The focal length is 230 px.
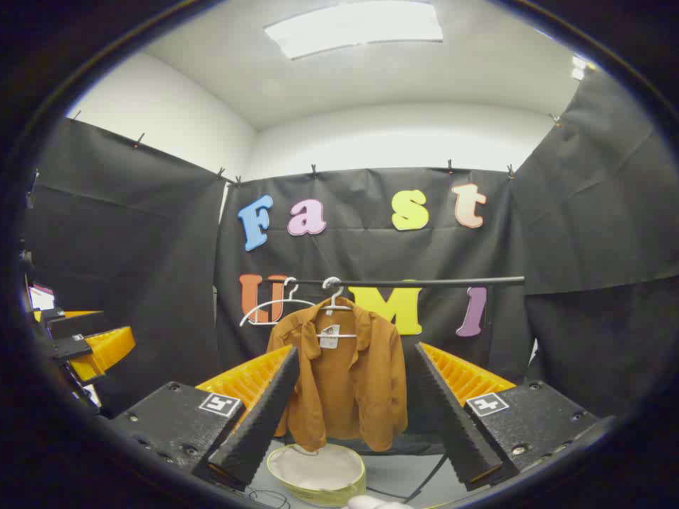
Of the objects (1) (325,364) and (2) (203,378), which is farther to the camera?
(2) (203,378)

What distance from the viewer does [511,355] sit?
76.5cm

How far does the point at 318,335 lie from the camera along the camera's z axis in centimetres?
64.4

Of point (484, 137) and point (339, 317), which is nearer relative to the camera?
point (339, 317)

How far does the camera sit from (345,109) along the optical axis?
1921 millimetres

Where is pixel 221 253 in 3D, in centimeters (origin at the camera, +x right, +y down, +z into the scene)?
(-76.0, -1.2, 130.6)

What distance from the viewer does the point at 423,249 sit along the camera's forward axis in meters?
1.08

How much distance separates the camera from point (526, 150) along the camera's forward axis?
130.1cm

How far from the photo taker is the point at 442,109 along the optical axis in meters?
1.63

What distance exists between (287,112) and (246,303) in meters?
2.17

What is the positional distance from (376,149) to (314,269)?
4.189 ft

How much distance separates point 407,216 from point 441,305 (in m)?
0.54

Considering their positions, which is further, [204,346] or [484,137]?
[484,137]

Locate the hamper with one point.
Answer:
(317, 473)

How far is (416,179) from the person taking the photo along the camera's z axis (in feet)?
3.83

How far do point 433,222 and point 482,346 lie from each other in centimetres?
77.7

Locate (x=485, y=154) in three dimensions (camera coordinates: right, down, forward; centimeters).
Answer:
(118.7, -96.1, 140.9)

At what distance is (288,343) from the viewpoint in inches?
24.96
